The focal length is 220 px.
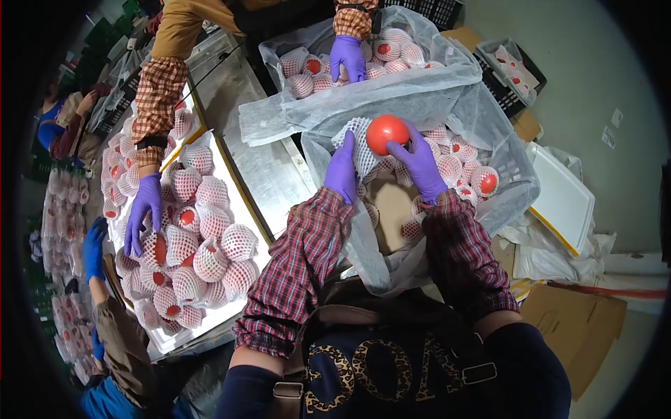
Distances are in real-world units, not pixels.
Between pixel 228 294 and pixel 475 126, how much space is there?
0.724 m

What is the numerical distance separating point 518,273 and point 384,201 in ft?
5.039

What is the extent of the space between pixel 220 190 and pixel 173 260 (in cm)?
19.5

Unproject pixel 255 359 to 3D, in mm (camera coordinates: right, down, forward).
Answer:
(-110, 170, 190)

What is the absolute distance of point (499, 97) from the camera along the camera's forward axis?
2.323ft

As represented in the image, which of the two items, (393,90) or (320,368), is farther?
(393,90)

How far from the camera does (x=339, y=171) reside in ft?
1.037

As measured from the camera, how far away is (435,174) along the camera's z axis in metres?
0.325

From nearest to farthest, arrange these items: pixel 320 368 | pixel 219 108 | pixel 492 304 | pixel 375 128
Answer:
pixel 320 368
pixel 492 304
pixel 375 128
pixel 219 108

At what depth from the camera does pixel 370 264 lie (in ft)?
1.132

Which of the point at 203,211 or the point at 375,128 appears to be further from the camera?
the point at 203,211

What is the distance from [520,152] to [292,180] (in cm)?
57.3

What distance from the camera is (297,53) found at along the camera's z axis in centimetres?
46.1

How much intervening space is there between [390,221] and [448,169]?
0.752 feet

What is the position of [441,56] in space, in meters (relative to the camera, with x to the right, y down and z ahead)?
(0.272, -0.462, 0.463)

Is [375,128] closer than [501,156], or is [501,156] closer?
[375,128]

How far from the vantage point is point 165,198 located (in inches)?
14.81

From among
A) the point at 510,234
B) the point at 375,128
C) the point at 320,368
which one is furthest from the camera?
the point at 510,234

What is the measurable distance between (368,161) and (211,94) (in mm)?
627

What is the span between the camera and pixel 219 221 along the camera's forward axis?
413mm

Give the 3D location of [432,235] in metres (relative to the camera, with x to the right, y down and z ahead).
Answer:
(0.136, 0.036, 0.333)

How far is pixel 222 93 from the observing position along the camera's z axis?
55.0 centimetres

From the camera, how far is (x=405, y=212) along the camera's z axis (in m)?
0.645
